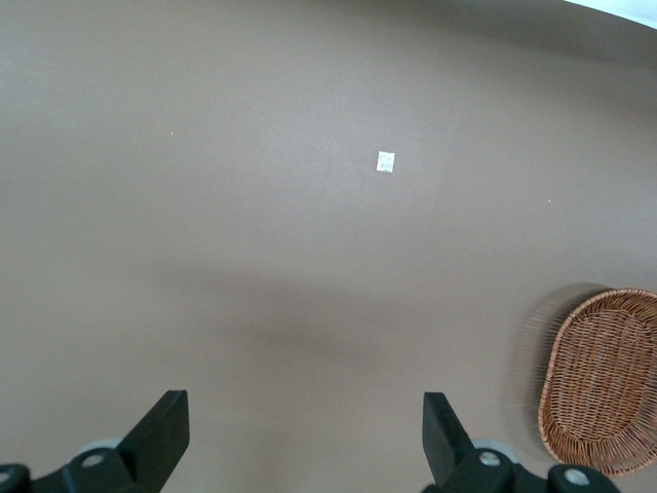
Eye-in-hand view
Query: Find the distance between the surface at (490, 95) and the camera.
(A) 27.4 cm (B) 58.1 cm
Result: B
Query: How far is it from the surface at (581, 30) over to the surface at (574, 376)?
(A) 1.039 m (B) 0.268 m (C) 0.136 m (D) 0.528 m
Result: D
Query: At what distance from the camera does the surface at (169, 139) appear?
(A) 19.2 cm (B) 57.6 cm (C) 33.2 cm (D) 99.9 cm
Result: B
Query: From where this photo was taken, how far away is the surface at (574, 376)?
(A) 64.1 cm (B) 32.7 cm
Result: A
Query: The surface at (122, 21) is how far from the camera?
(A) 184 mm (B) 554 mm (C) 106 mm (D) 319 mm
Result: B
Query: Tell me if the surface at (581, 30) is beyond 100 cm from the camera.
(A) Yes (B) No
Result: B
